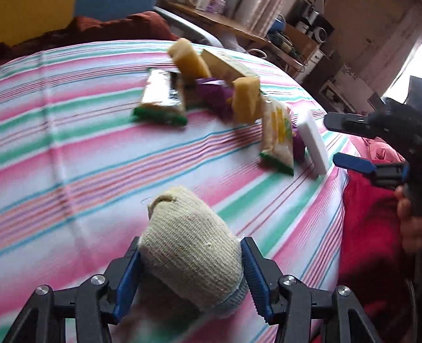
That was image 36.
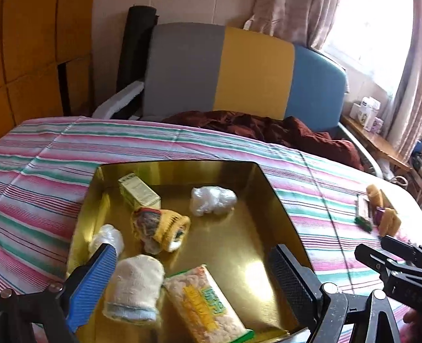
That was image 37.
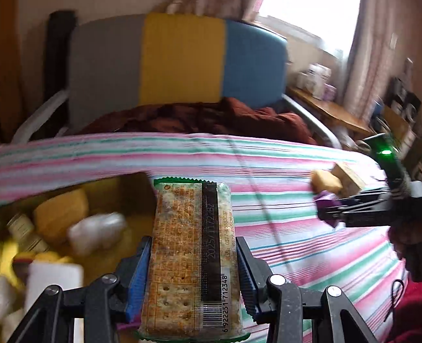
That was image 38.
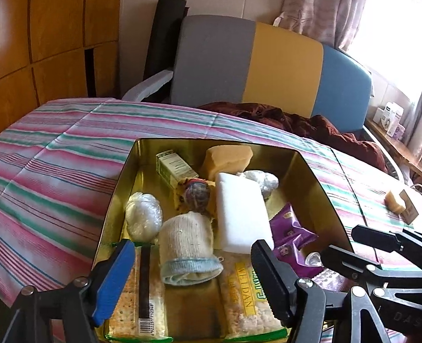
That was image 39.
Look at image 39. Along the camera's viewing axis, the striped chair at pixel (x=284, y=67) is 857 mm out.
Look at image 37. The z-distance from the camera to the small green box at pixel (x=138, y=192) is 279 mm.
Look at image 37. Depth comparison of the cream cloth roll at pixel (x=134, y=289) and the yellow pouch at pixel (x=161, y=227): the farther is the yellow pouch.
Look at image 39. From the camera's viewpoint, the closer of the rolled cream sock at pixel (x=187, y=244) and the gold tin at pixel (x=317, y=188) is the rolled cream sock.
